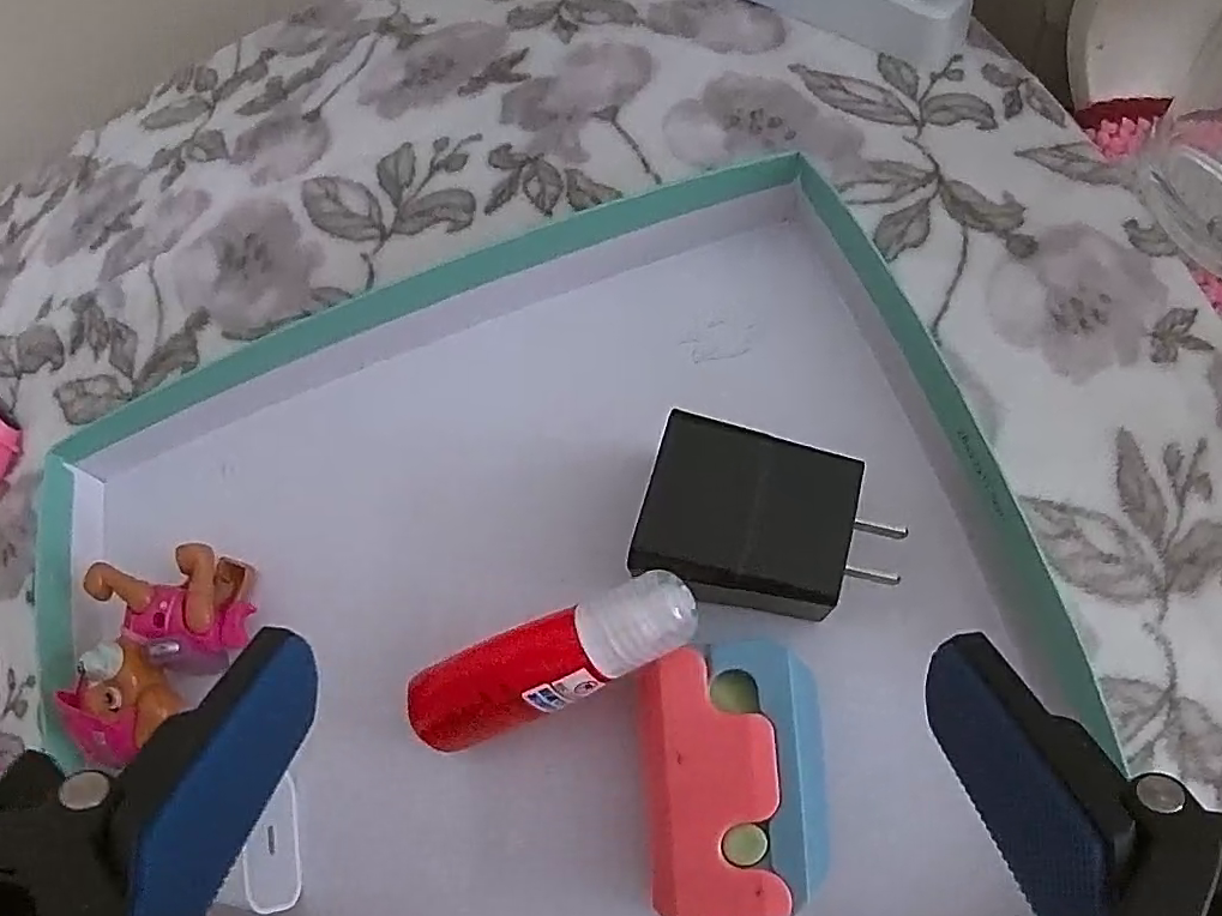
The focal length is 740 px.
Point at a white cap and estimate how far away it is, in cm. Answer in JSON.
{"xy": [638, 620], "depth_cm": 16.0}
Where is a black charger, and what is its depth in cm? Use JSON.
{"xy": [745, 512], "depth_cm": 17.2}
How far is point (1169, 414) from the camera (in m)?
0.190
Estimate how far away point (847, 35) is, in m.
0.282
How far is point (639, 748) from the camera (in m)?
0.177
